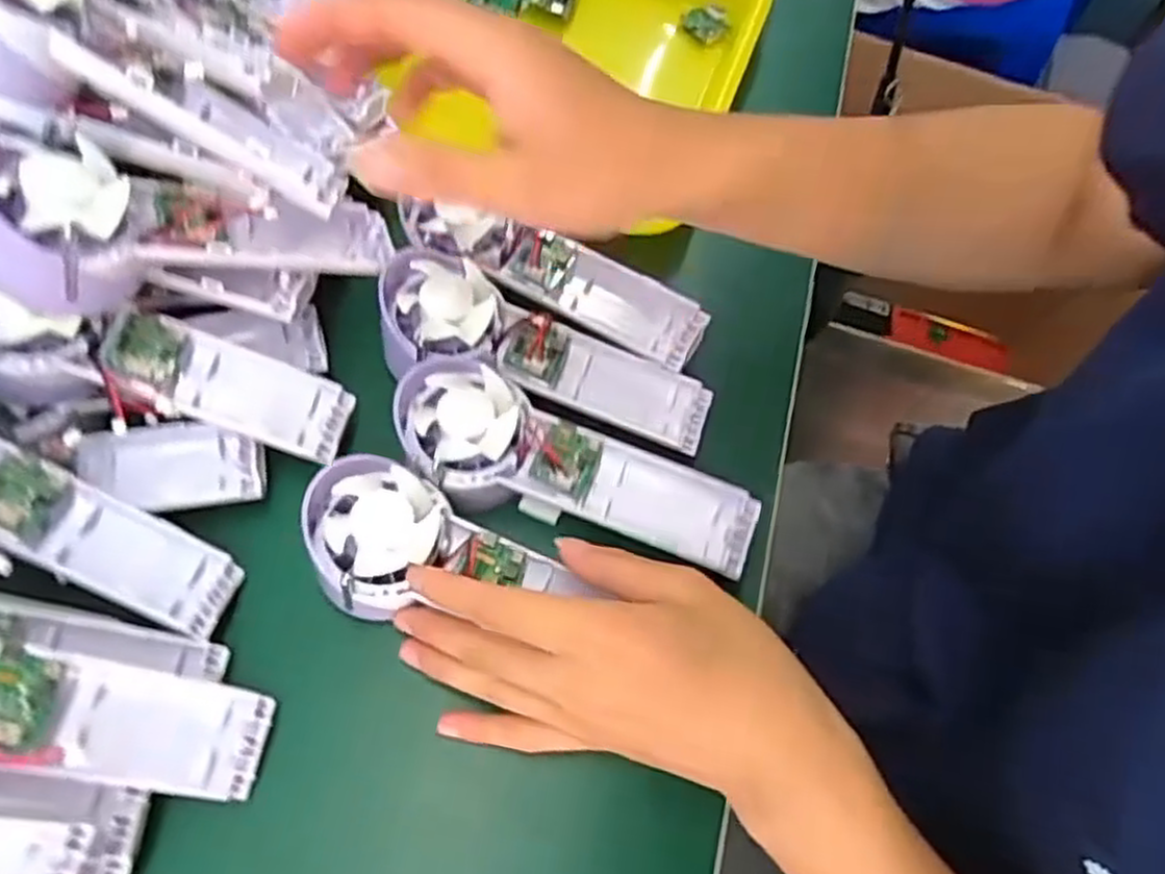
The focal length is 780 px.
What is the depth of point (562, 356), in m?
0.392
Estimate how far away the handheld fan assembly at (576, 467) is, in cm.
37.0
